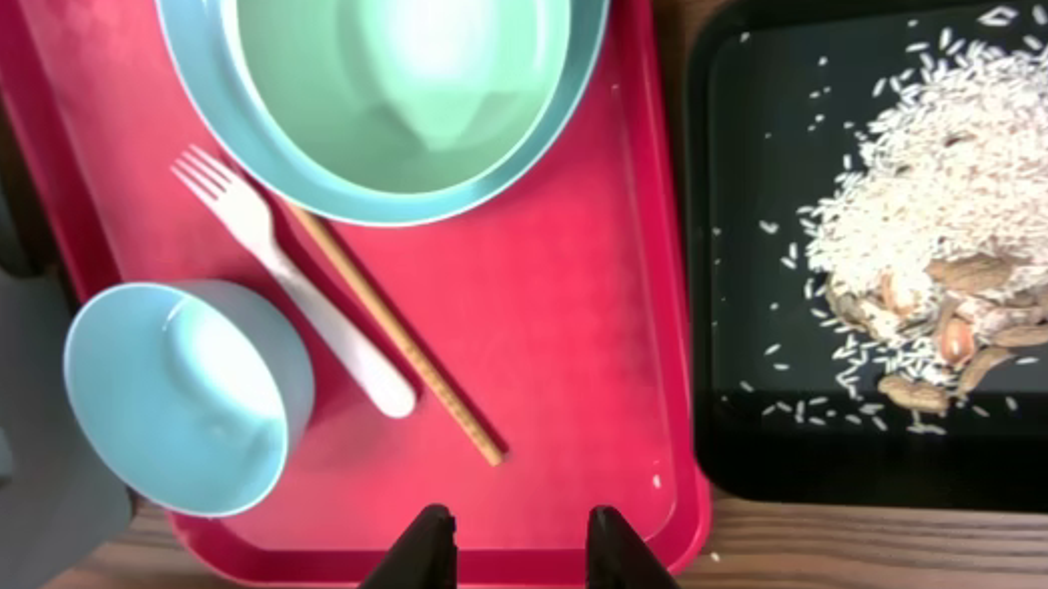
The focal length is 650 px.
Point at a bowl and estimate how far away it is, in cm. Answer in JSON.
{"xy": [189, 365], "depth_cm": 34.8}
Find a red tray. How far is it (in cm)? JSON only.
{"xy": [536, 287], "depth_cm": 28.9}
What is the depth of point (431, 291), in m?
0.302
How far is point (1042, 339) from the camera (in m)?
0.245
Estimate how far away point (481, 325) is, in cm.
30.1
